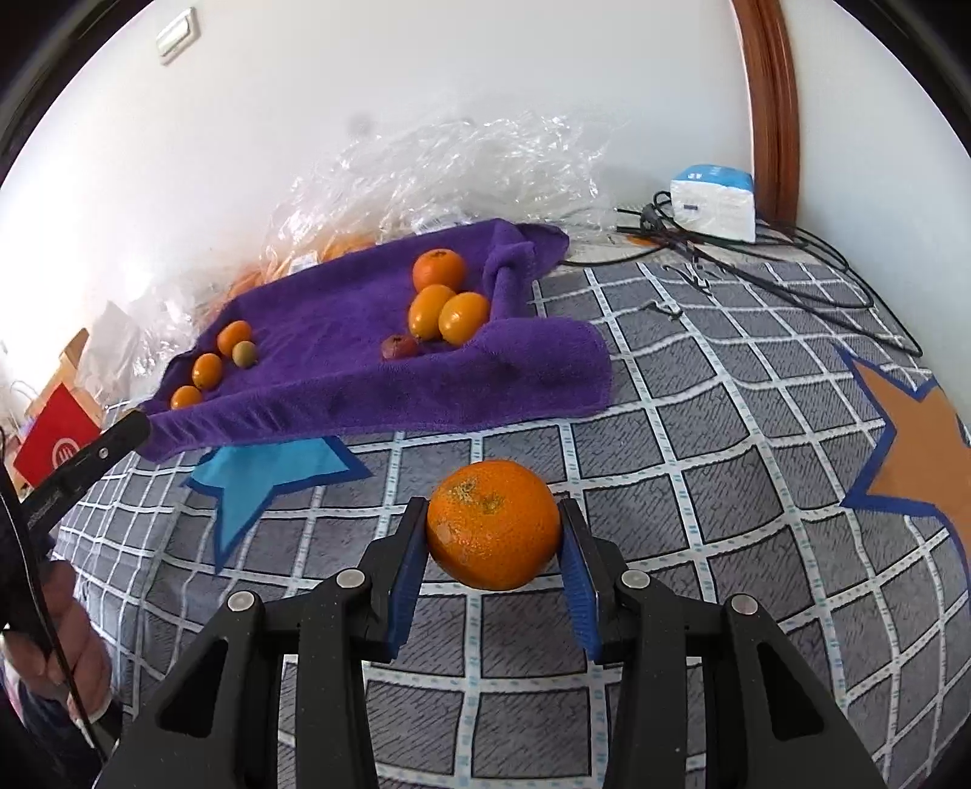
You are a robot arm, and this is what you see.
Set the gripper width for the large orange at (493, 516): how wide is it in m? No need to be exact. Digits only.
0.04

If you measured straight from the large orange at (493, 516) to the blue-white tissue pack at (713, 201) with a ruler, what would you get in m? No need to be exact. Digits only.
0.36

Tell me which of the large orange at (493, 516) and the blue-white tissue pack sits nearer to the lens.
large orange

